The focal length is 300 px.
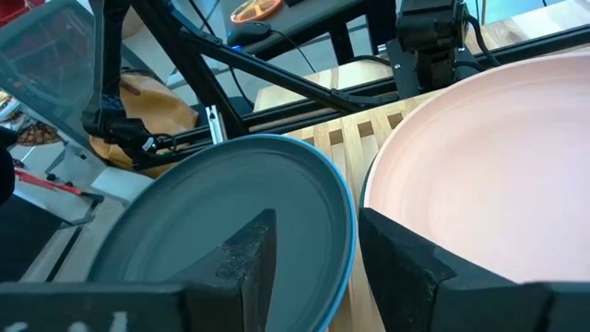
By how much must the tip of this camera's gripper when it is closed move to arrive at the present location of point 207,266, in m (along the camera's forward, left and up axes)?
(-0.045, 0.028, -0.003)

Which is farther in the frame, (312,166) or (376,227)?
(312,166)

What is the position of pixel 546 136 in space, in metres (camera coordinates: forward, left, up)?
(0.183, -0.158, 0.019)

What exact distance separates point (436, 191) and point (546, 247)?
0.201ft

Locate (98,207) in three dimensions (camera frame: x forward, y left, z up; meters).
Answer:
(2.225, 1.449, -0.302)

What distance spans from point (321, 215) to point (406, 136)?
3.17 inches

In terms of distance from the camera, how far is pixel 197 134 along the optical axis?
23.83 inches

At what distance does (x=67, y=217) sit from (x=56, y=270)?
1.348 feet

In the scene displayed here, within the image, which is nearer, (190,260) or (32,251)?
(190,260)

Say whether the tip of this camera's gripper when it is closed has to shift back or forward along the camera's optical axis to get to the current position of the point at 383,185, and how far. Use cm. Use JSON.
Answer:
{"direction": "forward", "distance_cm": 8.4}

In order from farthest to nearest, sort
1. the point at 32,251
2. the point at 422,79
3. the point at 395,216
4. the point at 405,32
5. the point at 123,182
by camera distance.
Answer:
the point at 32,251
the point at 123,182
the point at 422,79
the point at 405,32
the point at 395,216

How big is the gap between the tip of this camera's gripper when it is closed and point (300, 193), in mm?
107

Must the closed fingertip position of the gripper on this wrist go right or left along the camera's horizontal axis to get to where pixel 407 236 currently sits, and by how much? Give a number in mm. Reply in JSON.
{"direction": "right", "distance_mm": 21}

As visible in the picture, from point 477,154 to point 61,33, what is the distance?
4.100ft

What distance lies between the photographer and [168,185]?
0.26 metres

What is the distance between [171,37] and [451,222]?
403mm

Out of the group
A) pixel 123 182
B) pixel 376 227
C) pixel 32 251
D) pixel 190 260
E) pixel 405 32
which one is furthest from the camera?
pixel 32 251

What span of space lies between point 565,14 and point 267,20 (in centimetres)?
66.2

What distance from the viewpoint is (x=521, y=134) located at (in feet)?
0.62

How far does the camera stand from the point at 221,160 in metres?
0.26

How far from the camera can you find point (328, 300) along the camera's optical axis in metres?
0.16

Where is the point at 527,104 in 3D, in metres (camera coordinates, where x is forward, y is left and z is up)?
(0.195, -0.156, 0.041)

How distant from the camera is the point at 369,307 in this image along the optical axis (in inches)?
7.09

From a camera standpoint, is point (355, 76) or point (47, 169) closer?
point (355, 76)

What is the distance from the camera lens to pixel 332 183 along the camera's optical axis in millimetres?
201

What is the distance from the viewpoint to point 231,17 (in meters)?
1.04

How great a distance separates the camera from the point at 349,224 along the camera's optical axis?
0.18m
